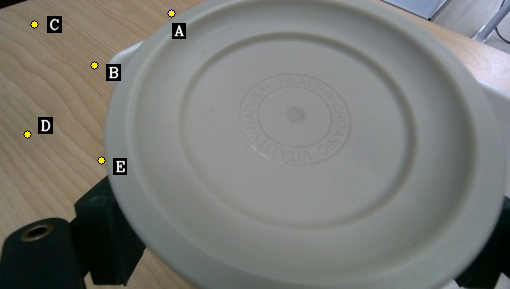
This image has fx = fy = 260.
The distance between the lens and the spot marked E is 0.196 m.
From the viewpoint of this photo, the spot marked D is 0.207 m away.
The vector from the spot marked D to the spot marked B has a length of 0.088 m.
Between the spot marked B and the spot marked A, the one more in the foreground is the spot marked B.
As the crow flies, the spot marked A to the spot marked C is 0.149 m.
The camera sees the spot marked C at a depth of 0.289 m.
